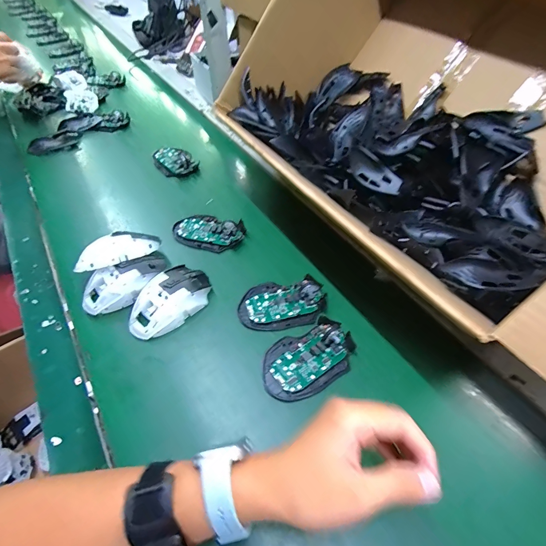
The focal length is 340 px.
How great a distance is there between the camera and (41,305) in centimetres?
44.9

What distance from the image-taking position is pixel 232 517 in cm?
24.4

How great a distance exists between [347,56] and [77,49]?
1.020 metres

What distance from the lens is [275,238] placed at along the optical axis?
53.6cm

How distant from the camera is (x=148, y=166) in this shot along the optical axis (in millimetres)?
662

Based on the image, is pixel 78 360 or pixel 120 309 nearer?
pixel 78 360

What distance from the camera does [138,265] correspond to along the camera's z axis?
0.448 meters

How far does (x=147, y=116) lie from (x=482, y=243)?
765 millimetres

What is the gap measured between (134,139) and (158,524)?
730 mm

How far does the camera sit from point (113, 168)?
25.78 inches

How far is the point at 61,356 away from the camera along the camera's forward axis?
400 millimetres

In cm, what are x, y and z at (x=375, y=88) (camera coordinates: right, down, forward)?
(17.4, -31.5, 57.1)

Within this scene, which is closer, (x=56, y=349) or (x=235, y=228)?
(x=56, y=349)

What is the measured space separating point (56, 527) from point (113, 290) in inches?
9.92

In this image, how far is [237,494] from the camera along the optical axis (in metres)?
0.244

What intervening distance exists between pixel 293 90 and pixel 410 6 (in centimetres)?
25.6

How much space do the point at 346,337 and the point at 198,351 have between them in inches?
7.08

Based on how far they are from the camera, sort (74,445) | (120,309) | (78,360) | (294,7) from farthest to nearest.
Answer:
(294,7) > (120,309) > (78,360) > (74,445)

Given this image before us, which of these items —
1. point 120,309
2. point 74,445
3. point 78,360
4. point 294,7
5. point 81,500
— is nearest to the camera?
point 81,500

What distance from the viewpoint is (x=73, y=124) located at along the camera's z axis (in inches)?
29.31

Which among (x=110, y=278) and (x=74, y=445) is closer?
(x=74, y=445)

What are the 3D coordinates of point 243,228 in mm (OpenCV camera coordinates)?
(-48, -71, 535)

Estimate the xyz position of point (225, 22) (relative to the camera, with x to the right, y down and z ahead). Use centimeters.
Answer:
(-9.3, -49.0, 65.6)
